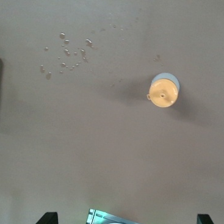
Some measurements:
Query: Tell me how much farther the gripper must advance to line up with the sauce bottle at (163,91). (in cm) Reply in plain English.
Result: 28.1 cm forward.
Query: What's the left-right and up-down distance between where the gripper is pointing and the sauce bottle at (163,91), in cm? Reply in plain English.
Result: 4.8 cm right and 10.4 cm up to line up with the sauce bottle at (163,91).
